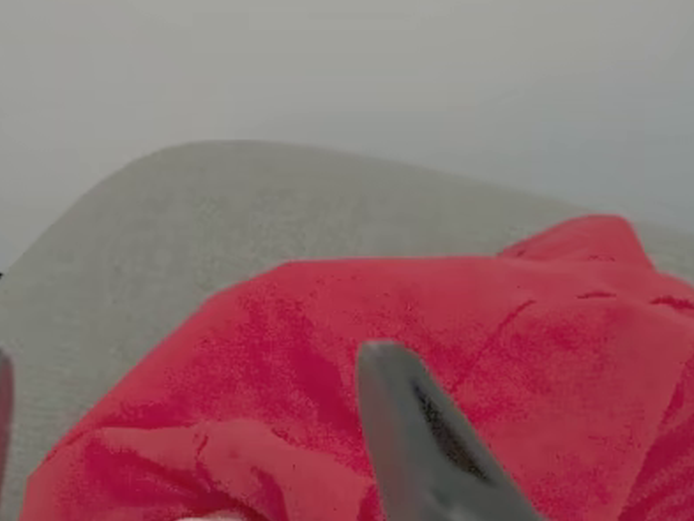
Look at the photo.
Q1. What is the depth value of the spot at column 627, row 511? (Unit: centimetres)
A1. 21.5 cm.

Q2. What is the depth value of the spot at column 474, row 45? (Unit: centimetres)
A2. 49.7 cm.

Q3. What is the depth value of the spot at column 580, row 445? (Unit: centimetres)
A3. 20.5 cm.

Q4. What is the depth value of the spot at column 45, row 110? (Unit: centimetres)
A4. 62.0 cm.

Q5. What is the depth value of the spot at column 161, row 304? (Unit: centimetres)
A5. 31.6 cm.

Q6. What is the depth value of the spot at column 419, row 138? (Unit: centimetres)
A6. 53.9 cm.

Q7. Where along the depth axis is the spot at column 557, row 373, counting from the camera? (Unit: centimetres)
A7. 21.8 cm.

